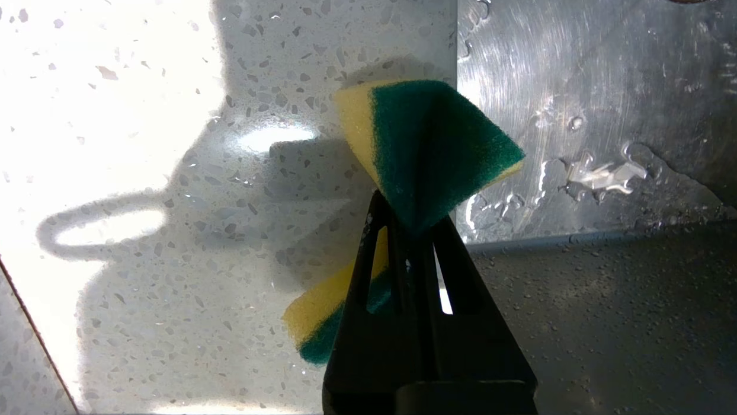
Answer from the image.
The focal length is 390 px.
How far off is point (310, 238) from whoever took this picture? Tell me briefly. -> Point (310, 238) appears at a camera distance of 13.7 centimeters.
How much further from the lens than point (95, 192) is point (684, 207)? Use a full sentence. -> Along the optical axis, point (684, 207) lies beyond point (95, 192) by 23.9 centimeters.
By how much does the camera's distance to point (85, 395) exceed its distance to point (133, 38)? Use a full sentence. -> Point (85, 395) is more remote from the camera than point (133, 38) by 4.5 centimeters.
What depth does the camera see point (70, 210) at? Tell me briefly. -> Looking through the camera, point (70, 210) is about 12.9 centimeters away.
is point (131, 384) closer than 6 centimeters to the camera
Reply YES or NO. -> NO
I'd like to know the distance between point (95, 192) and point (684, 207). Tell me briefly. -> distance from point (95, 192) to point (684, 207) is roughly 45.8 centimeters
